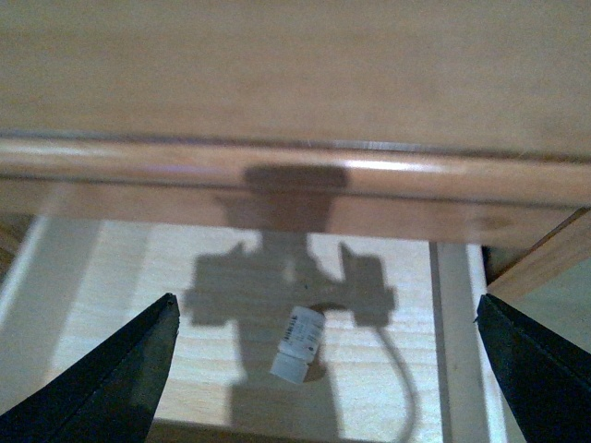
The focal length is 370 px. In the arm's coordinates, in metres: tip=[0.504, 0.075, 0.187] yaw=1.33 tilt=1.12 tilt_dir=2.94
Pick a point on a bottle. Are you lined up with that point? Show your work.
Bottle: pixel (297, 344)
Spot straight below the gripper: (326, 416)
Error right in the image ≈ -0.022 m
Error up in the image ≈ 0.051 m
Image right, in the arm's axes = (cos(yaw), sin(yaw)) = (cos(1.33), sin(1.33)) = (0.238, 0.971)
Image up, in the arm's axes = (-sin(yaw), cos(yaw)) = (-0.971, 0.238)
Move = error right × image right + error up × image up = -0.022 × (0.238, 0.971) + 0.051 × (-0.971, 0.238) = (-0.055, -0.009) m
Target = tip + move = (0.504, 0.075) + (-0.055, -0.009) = (0.449, 0.066) m
Distance to move = √((-0.055)² + (-0.009)²) = 0.056 m
Lined up (within 0.02 m)? 0.056 ≥ 0.02, so no
